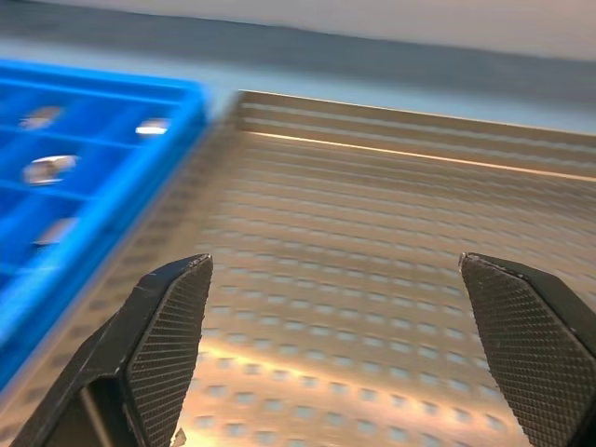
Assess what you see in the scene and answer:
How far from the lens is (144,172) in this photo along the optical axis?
249mm

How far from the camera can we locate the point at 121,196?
0.748ft

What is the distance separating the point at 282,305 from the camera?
0.767ft

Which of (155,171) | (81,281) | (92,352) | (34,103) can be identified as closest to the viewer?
(92,352)

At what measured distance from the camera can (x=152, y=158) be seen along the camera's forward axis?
0.845 ft

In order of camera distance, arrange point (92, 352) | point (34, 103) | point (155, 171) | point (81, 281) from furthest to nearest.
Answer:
1. point (34, 103)
2. point (155, 171)
3. point (81, 281)
4. point (92, 352)

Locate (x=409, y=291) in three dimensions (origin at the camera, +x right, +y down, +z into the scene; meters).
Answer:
(0.078, 0.045, 0.244)

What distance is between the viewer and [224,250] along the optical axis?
26.3 cm

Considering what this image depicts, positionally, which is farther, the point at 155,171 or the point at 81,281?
the point at 155,171

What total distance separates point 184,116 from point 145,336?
0.859 ft

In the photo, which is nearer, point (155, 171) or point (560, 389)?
point (560, 389)

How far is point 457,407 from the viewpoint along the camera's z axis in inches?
7.61

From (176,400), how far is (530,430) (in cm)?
7.2

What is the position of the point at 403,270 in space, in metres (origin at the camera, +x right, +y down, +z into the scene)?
(0.078, 0.033, 0.256)

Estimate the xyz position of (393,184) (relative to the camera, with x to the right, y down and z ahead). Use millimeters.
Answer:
(88, -34, 319)

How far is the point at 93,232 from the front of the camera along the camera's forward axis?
20.6cm

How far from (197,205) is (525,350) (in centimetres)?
25.2

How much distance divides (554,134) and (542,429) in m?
0.324

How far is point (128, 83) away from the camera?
0.313 meters

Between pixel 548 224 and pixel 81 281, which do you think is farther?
pixel 548 224

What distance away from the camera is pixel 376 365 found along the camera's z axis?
8.22 inches

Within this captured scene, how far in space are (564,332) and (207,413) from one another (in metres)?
0.173

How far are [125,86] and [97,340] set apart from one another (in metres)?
0.306
